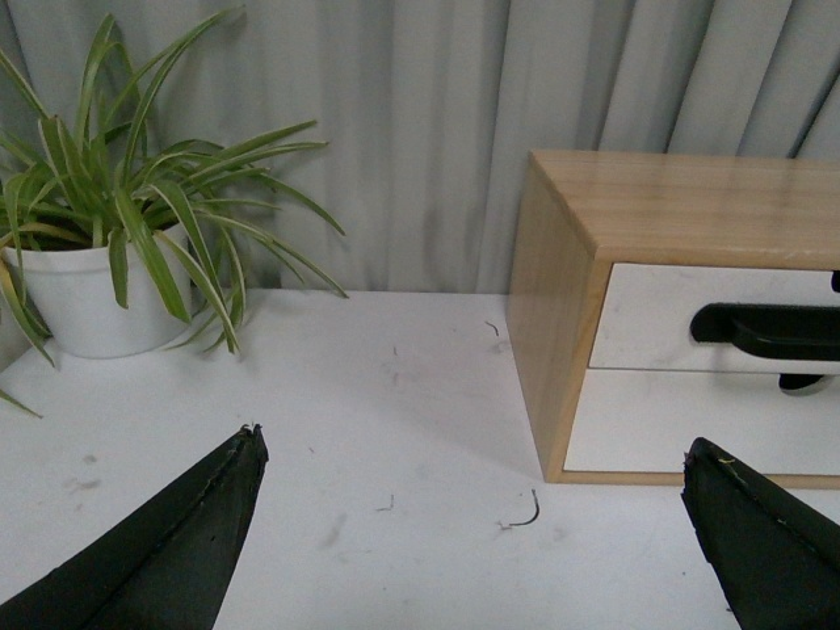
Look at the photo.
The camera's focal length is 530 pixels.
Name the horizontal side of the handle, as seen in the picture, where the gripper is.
left
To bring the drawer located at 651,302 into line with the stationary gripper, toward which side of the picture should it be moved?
left
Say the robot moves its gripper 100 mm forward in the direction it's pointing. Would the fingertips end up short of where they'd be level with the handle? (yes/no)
yes
